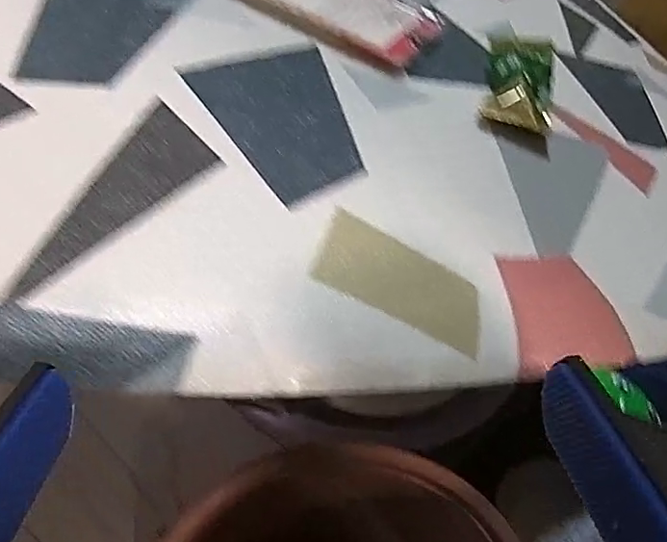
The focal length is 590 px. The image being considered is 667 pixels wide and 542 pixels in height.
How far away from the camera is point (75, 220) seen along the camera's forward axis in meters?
0.25

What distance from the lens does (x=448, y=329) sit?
276 mm

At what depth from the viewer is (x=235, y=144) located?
313 millimetres

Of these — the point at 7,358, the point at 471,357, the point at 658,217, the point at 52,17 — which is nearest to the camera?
the point at 7,358

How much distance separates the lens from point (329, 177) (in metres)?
0.32

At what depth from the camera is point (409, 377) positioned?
26.4 centimetres

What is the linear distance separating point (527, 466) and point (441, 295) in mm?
563

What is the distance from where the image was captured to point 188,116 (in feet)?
1.04

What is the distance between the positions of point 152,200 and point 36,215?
0.06 meters

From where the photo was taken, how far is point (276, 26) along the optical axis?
0.41m

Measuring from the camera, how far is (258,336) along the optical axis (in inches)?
9.71

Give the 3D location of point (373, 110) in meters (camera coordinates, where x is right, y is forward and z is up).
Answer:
(0.026, 0.368, 0.102)

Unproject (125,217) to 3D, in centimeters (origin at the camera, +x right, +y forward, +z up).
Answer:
(-9.6, 26.2, 2.4)

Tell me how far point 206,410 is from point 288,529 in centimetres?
29.5

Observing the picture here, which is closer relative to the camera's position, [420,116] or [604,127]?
[420,116]

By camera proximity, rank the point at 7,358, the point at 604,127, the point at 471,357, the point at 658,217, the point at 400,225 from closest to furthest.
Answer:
1. the point at 7,358
2. the point at 471,357
3. the point at 400,225
4. the point at 658,217
5. the point at 604,127

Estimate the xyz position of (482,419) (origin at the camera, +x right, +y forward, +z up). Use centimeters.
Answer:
(16.3, 62.4, -16.5)

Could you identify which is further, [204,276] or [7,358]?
[204,276]

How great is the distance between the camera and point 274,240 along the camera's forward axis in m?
0.28

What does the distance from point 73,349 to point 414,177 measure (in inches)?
8.17

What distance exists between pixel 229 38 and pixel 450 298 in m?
0.23

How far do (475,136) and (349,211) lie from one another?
13.0 cm

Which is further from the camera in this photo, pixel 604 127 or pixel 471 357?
pixel 604 127
